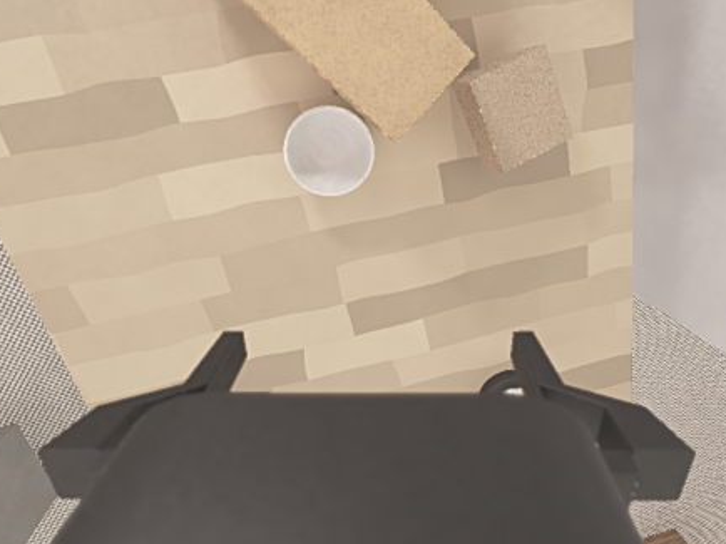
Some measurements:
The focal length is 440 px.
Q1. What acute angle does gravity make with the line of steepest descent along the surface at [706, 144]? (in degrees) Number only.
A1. 0

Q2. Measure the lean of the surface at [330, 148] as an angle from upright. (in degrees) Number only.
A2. 90

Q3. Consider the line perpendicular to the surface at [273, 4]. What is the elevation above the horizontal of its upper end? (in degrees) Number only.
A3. 90

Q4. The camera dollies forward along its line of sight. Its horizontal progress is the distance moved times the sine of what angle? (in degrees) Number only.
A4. 23

